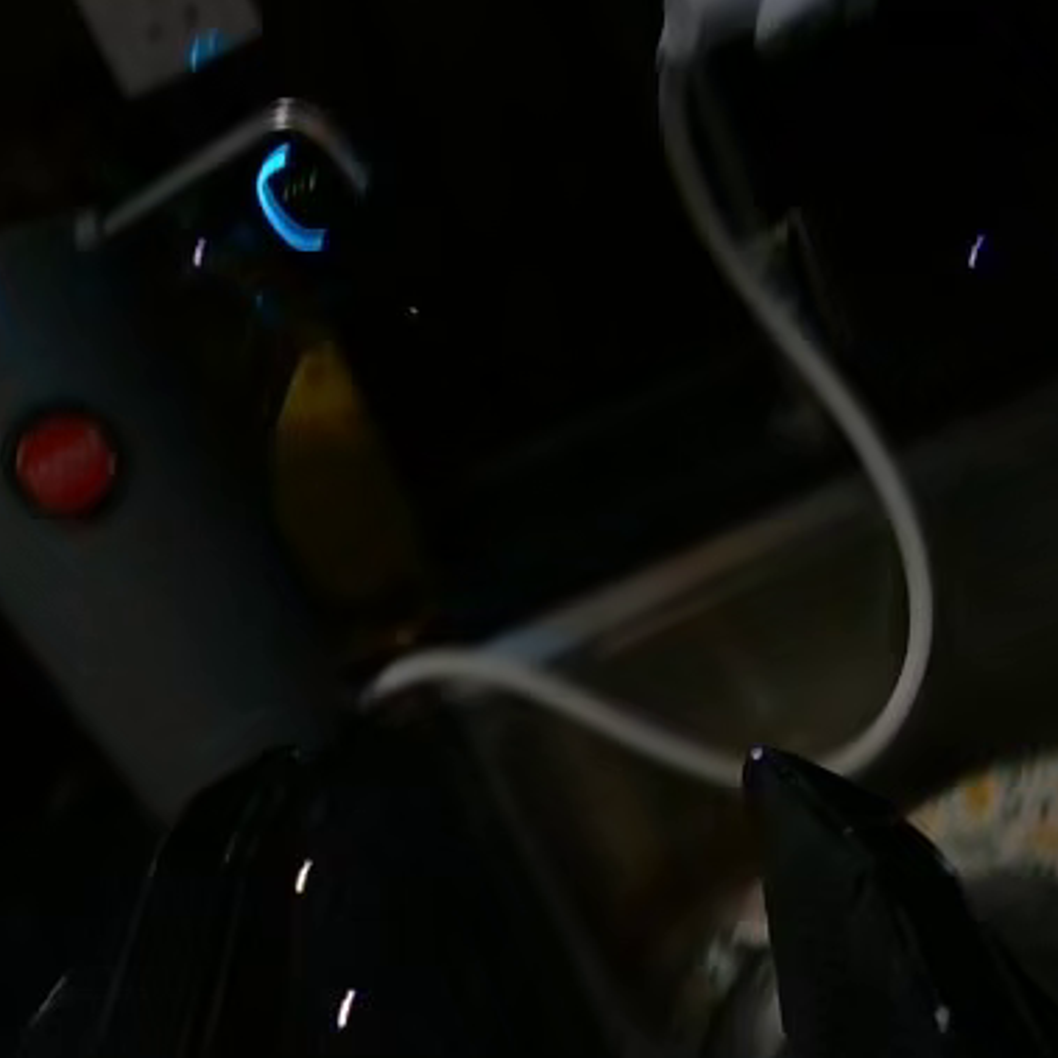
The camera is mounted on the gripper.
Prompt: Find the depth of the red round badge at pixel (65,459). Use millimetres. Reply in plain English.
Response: The estimated depth of the red round badge at pixel (65,459) from the camera is 431 millimetres.

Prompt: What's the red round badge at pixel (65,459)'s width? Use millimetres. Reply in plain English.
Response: The estimated width of the red round badge at pixel (65,459) is 37 millimetres.

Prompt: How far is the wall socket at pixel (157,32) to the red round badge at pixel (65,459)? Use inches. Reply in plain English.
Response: The distance of the wall socket at pixel (157,32) from the red round badge at pixel (65,459) is about 11.7 inches.

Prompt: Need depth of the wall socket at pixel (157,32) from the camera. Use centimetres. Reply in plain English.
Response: The z-distance from the camera to the wall socket at pixel (157,32) is 58.6 centimetres.

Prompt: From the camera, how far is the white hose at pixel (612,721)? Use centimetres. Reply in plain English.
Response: The distance between the lens and the white hose at pixel (612,721) is 54.5 centimetres.

